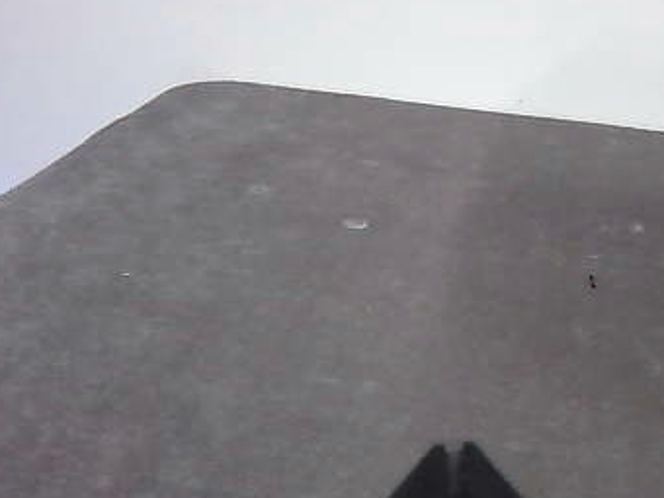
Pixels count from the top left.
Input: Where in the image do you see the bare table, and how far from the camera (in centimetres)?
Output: x=307, y=352, 41 centimeters
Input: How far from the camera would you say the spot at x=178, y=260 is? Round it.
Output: Roughly 48 centimeters
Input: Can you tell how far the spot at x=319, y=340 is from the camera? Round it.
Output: Roughly 42 centimeters
